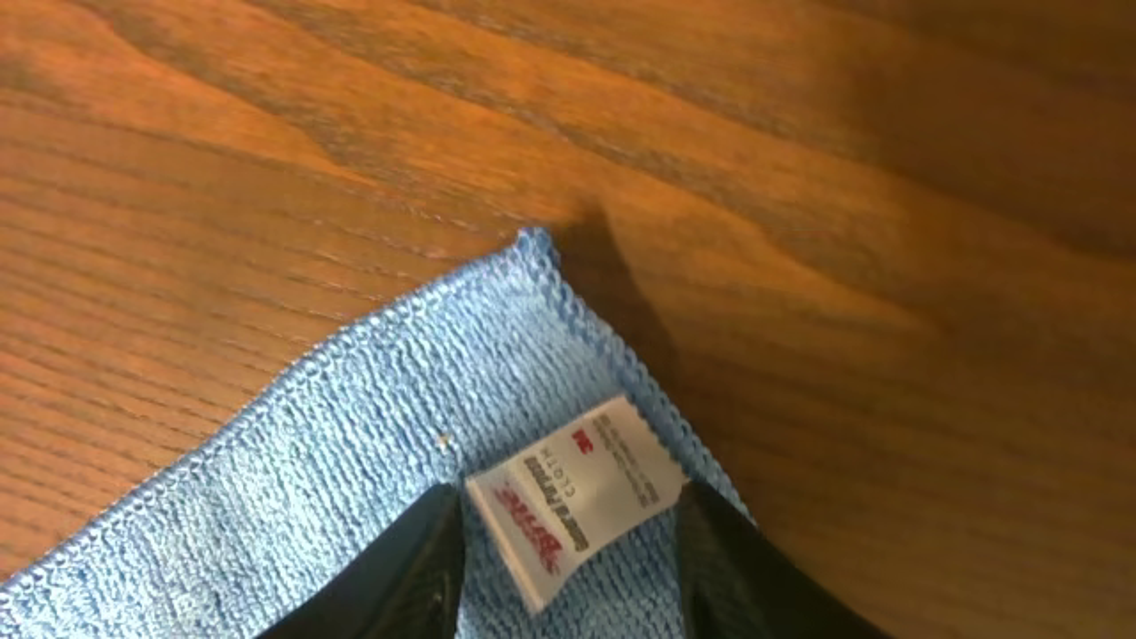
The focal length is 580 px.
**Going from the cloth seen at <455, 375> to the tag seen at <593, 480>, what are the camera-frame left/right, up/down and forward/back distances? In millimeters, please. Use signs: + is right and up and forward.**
22, -15, -8

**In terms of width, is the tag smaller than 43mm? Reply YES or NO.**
YES

